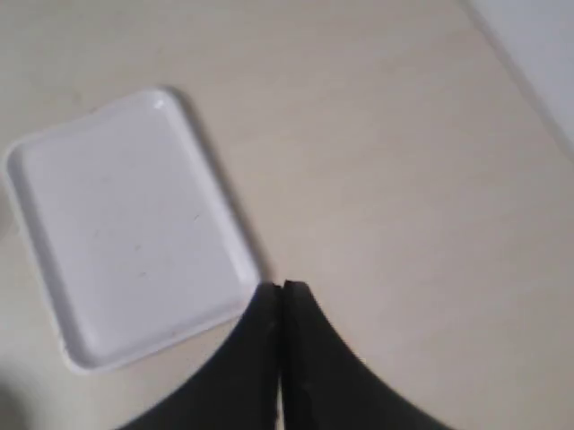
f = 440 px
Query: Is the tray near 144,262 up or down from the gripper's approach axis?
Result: down
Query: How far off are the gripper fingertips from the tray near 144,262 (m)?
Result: about 0.35 meters
